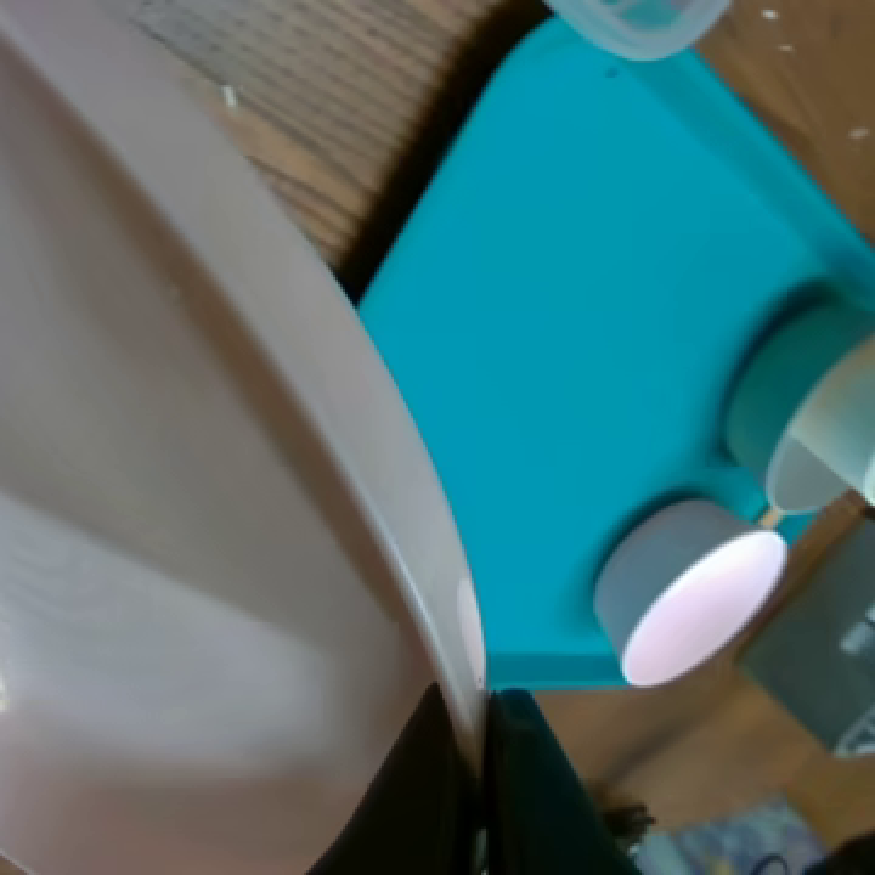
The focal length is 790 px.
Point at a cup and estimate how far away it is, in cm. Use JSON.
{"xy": [696, 567], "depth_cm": 42.1}
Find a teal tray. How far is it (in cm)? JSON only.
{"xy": [625, 229], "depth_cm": 31.5}
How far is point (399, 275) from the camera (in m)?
0.267
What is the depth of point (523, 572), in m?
0.417
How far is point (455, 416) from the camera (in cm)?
32.4
